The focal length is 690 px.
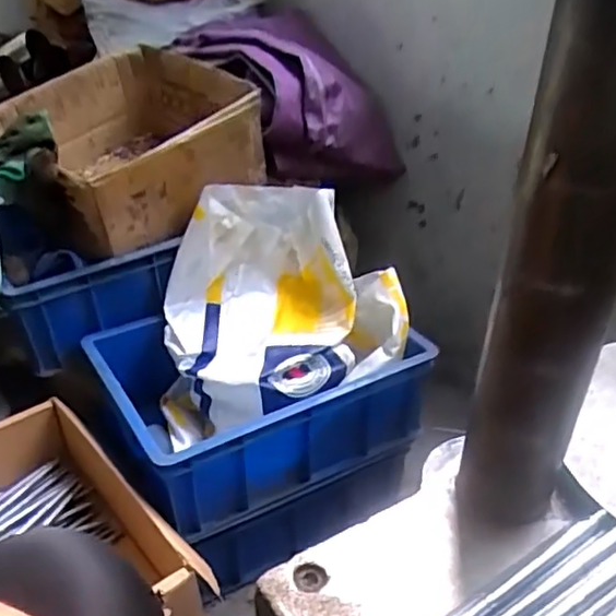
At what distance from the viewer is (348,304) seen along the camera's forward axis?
0.96 m

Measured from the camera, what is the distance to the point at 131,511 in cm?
75.2

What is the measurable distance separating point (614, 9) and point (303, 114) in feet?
2.66

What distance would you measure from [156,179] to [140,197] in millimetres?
32

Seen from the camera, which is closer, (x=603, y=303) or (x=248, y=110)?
(x=603, y=303)

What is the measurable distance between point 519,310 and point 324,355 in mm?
532

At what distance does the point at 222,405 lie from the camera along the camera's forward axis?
884mm

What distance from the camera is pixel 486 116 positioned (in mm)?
1185

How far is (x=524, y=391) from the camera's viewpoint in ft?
1.38

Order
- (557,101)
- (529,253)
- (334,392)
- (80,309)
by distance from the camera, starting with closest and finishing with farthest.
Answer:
(557,101) → (529,253) → (334,392) → (80,309)

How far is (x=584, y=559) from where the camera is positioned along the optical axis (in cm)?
42.3

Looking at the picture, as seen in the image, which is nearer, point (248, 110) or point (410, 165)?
point (248, 110)

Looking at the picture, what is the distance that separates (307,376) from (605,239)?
576 mm

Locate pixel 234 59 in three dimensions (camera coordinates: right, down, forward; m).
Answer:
(-0.115, -0.376, 1.109)

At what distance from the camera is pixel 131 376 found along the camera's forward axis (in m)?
0.98

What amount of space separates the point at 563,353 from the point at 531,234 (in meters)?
0.08

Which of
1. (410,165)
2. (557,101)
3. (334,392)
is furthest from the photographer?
(410,165)

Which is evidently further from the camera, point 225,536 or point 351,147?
point 351,147

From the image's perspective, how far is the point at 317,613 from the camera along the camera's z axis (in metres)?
0.41

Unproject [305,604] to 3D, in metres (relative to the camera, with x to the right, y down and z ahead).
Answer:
(-0.001, 0.185, 0.411)

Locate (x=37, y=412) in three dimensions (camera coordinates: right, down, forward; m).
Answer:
(-0.359, 0.139, 0.886)

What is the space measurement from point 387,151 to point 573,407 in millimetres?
893

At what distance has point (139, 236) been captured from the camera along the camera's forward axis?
930 mm
